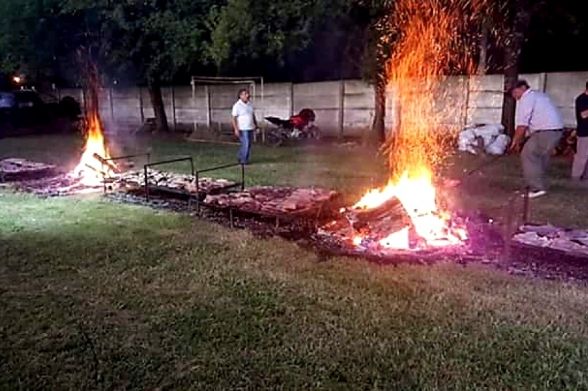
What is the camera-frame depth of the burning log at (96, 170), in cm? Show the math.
Opposite edges: (84, 164), (105, 174)
Physical span across the view ~ 40.8 cm
Span in the image = sqrt((105 - 84)**2 + (174 - 164)**2) = 23 px
Focal length ~ 530 px
Depth = focal length * physical span / span in the image = 530 * 40.8 / 23 = 940.2 cm
